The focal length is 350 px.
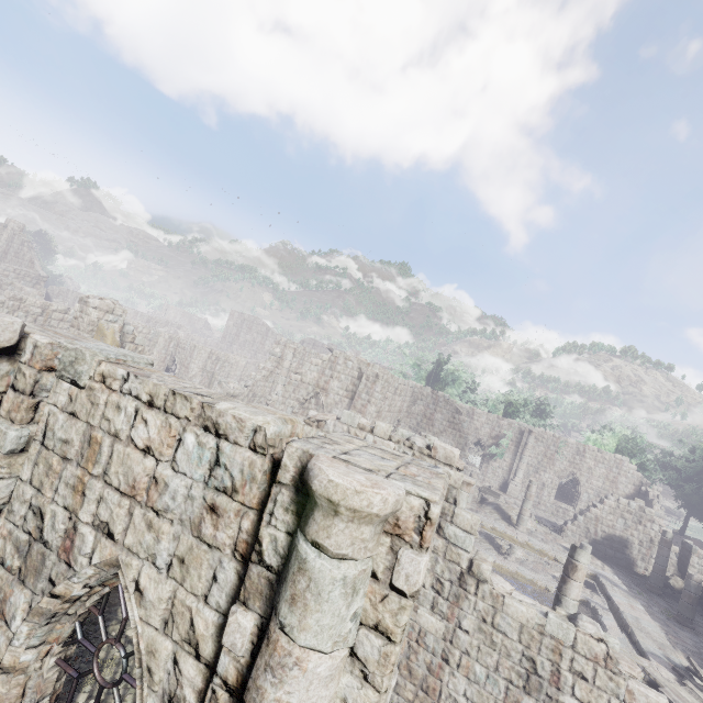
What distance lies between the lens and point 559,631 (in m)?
7.45

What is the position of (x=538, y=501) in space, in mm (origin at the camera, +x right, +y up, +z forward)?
(17383, -13917, 32625)

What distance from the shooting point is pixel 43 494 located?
13.4ft

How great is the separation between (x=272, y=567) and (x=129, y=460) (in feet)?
6.78

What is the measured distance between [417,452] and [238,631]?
6.90 m

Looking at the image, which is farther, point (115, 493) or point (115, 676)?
point (115, 676)

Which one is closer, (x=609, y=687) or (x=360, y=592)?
(x=360, y=592)

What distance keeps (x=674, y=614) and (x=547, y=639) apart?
53.5 ft

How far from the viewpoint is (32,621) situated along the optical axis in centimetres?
386

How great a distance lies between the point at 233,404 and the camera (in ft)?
11.6

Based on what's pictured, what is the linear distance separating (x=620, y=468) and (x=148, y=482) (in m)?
38.5

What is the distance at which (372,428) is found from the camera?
9742 mm

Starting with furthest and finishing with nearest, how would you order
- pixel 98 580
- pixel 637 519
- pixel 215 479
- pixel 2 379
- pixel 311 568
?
pixel 637 519 > pixel 2 379 > pixel 98 580 > pixel 215 479 > pixel 311 568

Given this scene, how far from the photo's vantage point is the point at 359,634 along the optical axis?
250 centimetres

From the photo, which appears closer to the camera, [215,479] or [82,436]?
[215,479]

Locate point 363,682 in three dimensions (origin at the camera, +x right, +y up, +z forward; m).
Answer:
(0.08, -2.30, 2.45)

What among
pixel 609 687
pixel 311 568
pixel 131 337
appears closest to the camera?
pixel 311 568

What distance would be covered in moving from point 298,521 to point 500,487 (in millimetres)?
36619

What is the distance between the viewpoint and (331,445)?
3186 millimetres

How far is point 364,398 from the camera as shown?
19953 mm

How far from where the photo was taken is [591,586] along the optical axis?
17797mm

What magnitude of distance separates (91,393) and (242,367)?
33557 millimetres

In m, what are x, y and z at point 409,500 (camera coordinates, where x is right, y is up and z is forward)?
(0.41, -1.07, 2.52)
